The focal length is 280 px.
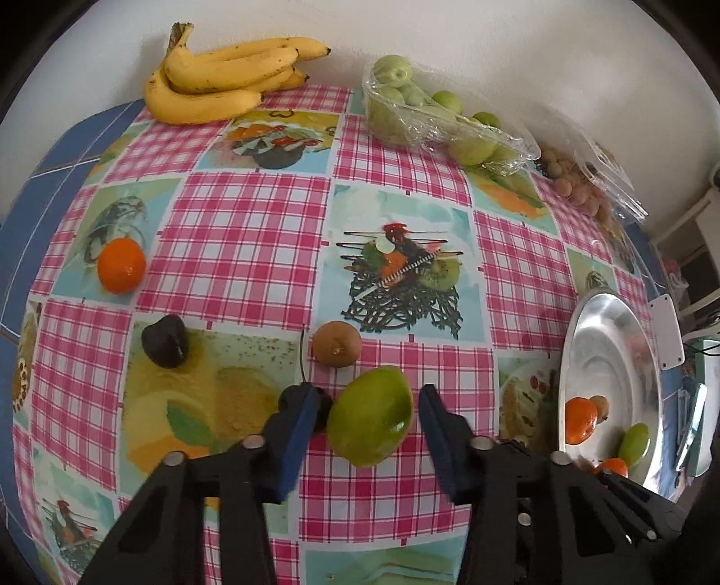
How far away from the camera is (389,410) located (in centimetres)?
12.1

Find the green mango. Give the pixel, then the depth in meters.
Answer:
[371,416], 0.119 meters

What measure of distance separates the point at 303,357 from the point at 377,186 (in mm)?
147

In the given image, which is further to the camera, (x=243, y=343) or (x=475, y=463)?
(x=243, y=343)

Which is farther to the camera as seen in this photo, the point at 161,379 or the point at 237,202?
the point at 237,202

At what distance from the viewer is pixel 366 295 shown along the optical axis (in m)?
0.177

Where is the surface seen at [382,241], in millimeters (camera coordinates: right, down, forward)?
(13, -54, 193)

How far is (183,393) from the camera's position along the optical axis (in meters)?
0.133

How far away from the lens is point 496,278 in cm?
20.4

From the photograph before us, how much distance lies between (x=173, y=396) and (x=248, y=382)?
5.0cm

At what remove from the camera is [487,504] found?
0.053m

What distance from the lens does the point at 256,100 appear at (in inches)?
8.15

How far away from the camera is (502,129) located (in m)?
0.250

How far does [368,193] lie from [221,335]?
151 millimetres

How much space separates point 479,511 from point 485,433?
0.125 meters

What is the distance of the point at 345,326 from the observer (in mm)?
146

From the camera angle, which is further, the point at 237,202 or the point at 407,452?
the point at 237,202

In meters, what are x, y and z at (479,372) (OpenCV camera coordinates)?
(0.078, 0.038, 0.174)
